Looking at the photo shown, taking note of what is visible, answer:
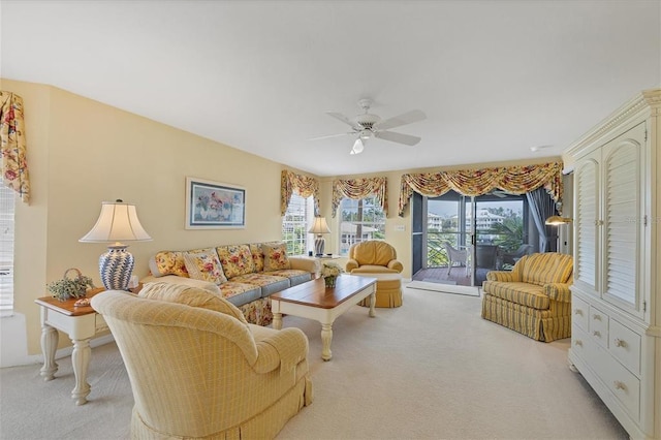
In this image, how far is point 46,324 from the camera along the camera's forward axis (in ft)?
7.23

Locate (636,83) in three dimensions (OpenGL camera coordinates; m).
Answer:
(2.52, 1.13, -2.31)

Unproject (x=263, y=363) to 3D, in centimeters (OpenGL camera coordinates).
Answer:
(-37, -79, -156)

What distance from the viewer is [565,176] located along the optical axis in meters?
4.79

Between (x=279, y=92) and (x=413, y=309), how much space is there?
138 inches

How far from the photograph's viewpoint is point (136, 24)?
5.56 ft

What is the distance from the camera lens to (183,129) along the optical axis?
3670 millimetres

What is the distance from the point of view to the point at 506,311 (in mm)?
3506

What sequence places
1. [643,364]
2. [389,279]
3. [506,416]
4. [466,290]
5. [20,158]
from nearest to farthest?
[643,364] → [506,416] → [20,158] → [389,279] → [466,290]

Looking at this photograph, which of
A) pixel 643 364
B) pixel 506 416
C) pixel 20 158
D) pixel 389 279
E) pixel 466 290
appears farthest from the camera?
pixel 466 290

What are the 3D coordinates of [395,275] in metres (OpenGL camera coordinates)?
(1.06, -0.91, -4.60)

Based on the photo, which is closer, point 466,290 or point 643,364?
point 643,364

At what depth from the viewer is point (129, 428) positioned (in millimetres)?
1764

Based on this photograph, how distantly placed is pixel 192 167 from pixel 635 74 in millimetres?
4602

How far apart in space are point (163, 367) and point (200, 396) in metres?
0.23

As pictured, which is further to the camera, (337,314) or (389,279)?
(389,279)

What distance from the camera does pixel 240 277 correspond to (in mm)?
3914

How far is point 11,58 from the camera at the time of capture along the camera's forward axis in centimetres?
211

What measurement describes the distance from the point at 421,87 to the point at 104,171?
10.6 ft

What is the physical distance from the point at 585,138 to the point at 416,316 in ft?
8.99

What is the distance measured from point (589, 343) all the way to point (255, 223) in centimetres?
446

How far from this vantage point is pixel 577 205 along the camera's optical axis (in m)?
2.46

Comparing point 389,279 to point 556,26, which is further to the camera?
point 389,279
